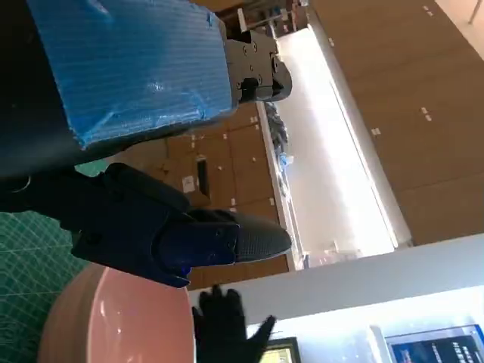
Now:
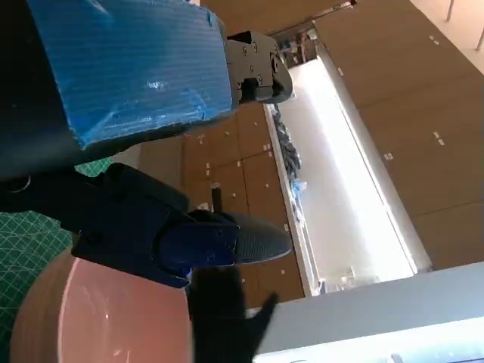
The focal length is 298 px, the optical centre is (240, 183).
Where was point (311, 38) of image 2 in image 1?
[303, 4]
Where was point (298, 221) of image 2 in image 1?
[284, 195]
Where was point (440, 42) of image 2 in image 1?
[434, 13]
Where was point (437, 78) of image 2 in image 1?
[429, 51]
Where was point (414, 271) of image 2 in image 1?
[395, 245]
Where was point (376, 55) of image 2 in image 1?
[368, 25]
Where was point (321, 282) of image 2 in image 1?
[305, 255]
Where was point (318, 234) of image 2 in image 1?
[304, 208]
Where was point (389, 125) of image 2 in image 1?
[378, 99]
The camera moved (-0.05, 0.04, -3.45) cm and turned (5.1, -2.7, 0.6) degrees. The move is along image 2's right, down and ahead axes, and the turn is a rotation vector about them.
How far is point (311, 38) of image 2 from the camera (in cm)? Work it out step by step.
Same point in image 1: (303, 4)
Lens distortion: small
Corrected for the turn = (303, 4) rotated by (-5.1, 2.7, -0.6) degrees = (313, 36)
Parallax in x = 313 - 311 = 2 px, too small to triangulate
Estimated depth: about 320.3 cm
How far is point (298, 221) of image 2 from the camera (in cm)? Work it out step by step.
Same point in image 1: (284, 195)
Lens distortion: small
Corrected for the turn = (284, 195) rotated by (-5.1, 2.7, -0.6) degrees = (299, 221)
Parallax in x = 299 - 298 = 1 px, too small to triangulate
Estimated depth: about 208.6 cm
